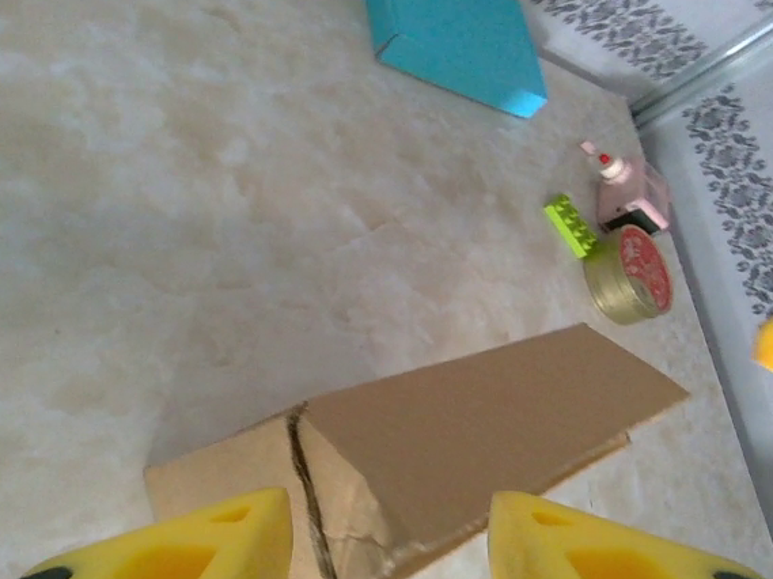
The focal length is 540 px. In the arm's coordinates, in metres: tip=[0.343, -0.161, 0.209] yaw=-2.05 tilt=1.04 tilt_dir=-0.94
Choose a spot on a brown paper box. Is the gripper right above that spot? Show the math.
Brown paper box: at (390, 465)
Spot straight below the gripper: (120, 541)
Gap right in the image ≈ 0.019 m
Gap up in the image ≈ 0.014 m
Image right, in the arm's axes = (cos(yaw), sin(yaw)) = (cos(-2.05), sin(-2.05)) = (-0.461, -0.887)
Image up, in the arm's axes = (-sin(yaw), cos(yaw)) = (0.887, -0.461)
Move = gap right × image right + gap up × image up = 0.019 × (-0.461, -0.887) + 0.014 × (0.887, -0.461) = (0.004, -0.023) m
Goal = tip + move = (0.343, -0.161) + (0.004, -0.023) = (0.347, -0.184) m
Distance to move = √(0.004² + (-0.023)²) = 0.023 m
Lined up (within 0.02 m)? 0.023 ≥ 0.02, so no
